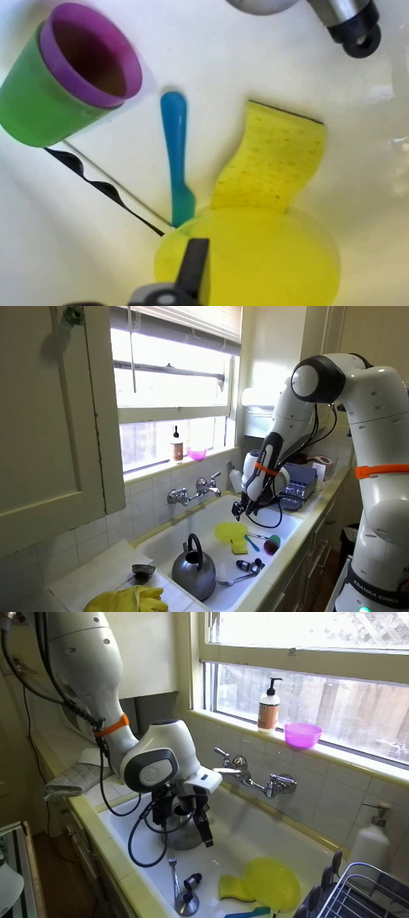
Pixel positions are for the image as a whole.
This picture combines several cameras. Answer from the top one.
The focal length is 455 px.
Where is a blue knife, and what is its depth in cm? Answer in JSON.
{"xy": [175, 154], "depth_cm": 41.5}
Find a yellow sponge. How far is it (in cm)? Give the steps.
Position in the image: (272, 155)
Opposite edges: (234, 153), (308, 181)
Apparent size = √((308 − 234)² + (181 − 153)²) = 79 px
Actual size ≈ 6.9 cm
Distance = focal length × actual size / apparent size = 455 × 6.9 / 79 = 39.7 cm
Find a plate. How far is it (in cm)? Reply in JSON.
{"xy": [272, 271], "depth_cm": 46.6}
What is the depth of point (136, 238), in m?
0.472
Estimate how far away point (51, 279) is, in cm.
42.3
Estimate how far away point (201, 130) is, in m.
0.401
